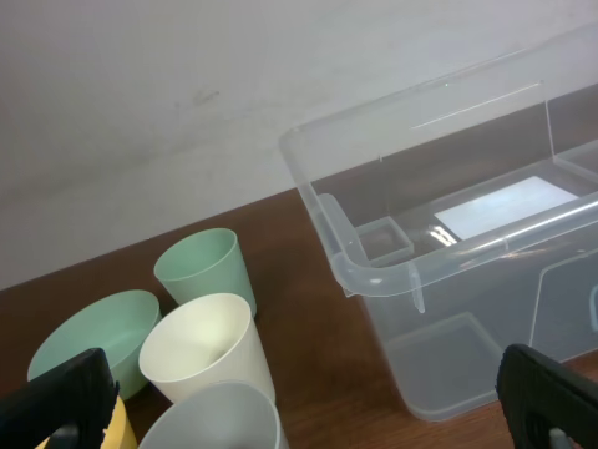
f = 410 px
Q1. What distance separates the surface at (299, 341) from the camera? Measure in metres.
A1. 0.350

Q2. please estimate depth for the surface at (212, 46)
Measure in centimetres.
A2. 53.9

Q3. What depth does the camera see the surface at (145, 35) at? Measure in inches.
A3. 20.7

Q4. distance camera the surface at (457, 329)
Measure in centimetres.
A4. 21.7

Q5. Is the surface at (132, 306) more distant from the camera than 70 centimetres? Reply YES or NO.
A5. NO

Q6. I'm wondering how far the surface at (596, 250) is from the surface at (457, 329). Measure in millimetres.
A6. 84

